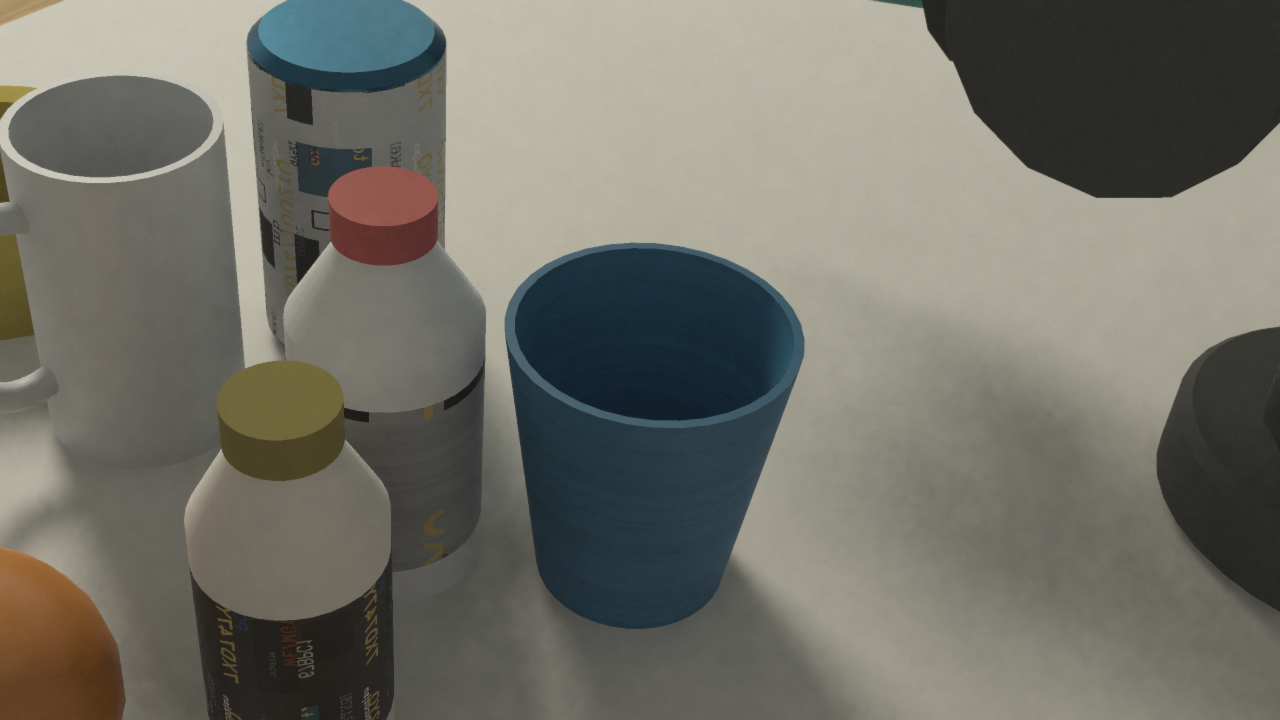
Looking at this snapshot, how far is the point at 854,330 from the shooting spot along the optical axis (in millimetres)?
646

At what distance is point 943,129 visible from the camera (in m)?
0.77

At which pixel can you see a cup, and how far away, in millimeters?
[635,481], 462 millimeters

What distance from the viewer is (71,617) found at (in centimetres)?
41.6

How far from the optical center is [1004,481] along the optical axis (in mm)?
583

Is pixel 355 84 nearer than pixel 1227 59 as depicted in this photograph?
No

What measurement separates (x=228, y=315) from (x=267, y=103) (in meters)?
0.07

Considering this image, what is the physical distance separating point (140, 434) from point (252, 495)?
16.3 centimetres

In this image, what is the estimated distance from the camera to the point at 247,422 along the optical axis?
39.0cm

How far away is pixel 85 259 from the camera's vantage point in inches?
19.64

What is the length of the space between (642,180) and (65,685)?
0.38 meters

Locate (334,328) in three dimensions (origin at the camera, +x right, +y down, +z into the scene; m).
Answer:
(-0.085, -0.009, 0.456)

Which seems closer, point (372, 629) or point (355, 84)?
point (372, 629)

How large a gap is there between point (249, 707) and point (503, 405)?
0.19 metres

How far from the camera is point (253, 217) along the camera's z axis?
67.2cm

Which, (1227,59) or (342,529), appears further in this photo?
(1227,59)

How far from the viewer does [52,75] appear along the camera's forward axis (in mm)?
747

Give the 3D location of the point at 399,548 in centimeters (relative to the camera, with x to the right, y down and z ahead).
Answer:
(-7.3, 5.7, 49.9)
